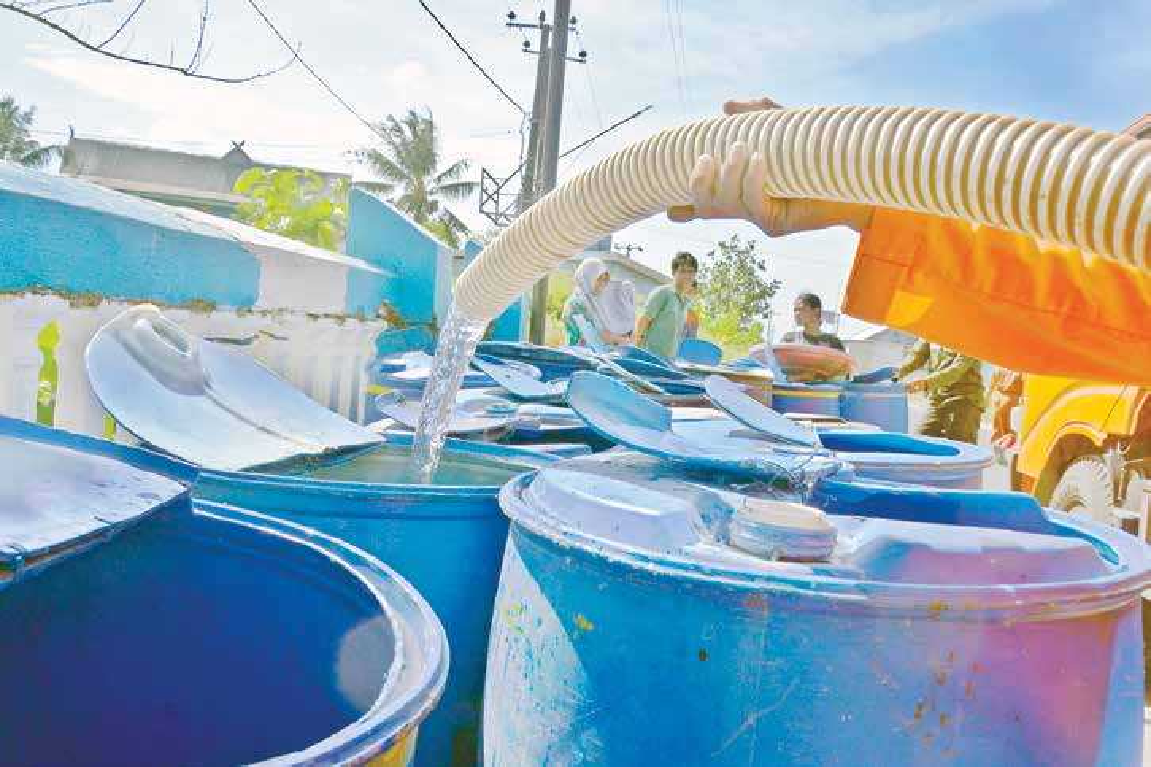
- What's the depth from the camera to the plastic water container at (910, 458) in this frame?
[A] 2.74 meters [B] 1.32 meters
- A
